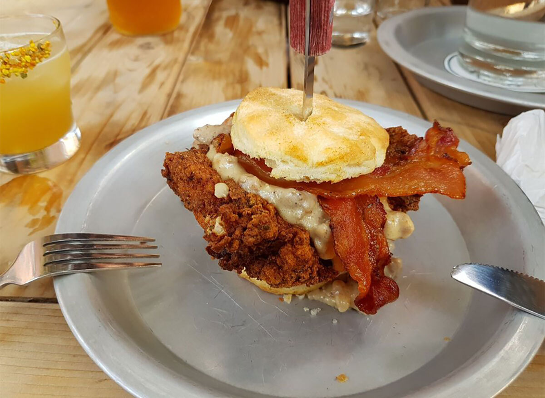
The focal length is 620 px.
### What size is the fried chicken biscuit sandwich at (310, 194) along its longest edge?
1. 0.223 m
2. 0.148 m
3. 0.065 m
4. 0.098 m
2

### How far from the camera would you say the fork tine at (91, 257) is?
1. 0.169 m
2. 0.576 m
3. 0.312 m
3

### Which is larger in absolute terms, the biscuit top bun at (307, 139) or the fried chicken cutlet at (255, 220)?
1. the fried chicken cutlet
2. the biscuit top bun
1

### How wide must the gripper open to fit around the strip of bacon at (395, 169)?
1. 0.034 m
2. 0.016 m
1

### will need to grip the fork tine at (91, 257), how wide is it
0.003 m

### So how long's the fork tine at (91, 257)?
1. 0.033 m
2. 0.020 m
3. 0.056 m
3

